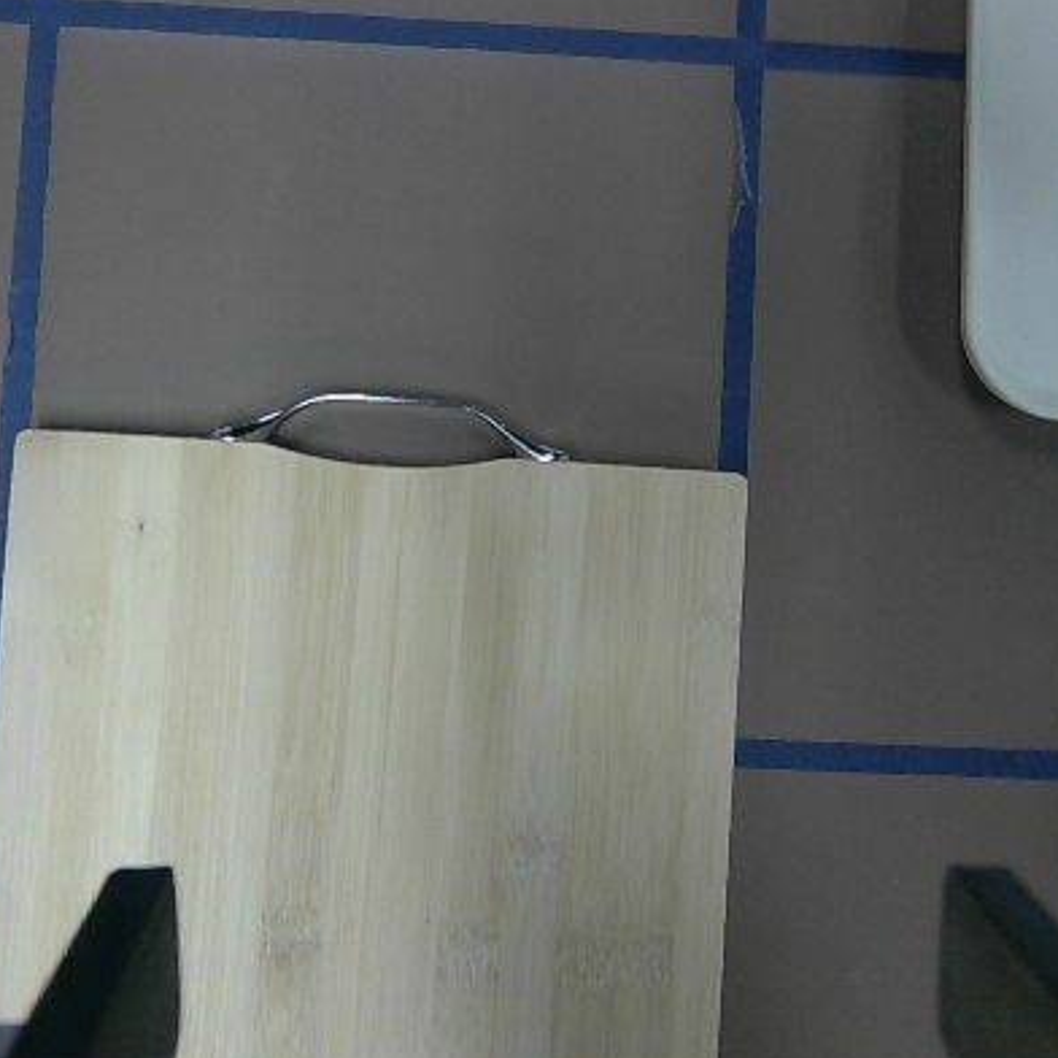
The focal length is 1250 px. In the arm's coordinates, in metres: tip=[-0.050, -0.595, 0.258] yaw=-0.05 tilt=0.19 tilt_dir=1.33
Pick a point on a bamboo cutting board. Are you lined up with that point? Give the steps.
Bamboo cutting board: pixel (406, 711)
Where the gripper would land: (470, 686)
Gap right in the picture ≈ -0.021 m
Gap up in the picture ≈ -0.007 m
Picture right, in the arm's axes = (cos(yaw), sin(yaw)) = (cos(-0.05), sin(-0.05)) = (0.999, -0.050)
Picture up, in the arm's axes = (-sin(yaw), cos(yaw)) = (0.050, 0.999)
Move = gap right * picture right + gap up * picture up = -0.021 * (0.999, -0.050) + (-0.007) * (0.050, 0.999) = (-0.021, -0.006) m
Target = tip + move = (-0.050, -0.595) + (-0.021, -0.006) = (-0.071, -0.601) m
Length of the move = sqrt((-0.021)^2 + (-0.006)^2) = 0.022 m
Lined up (within 0.02 m)? 0.022 >= 0.02, so no
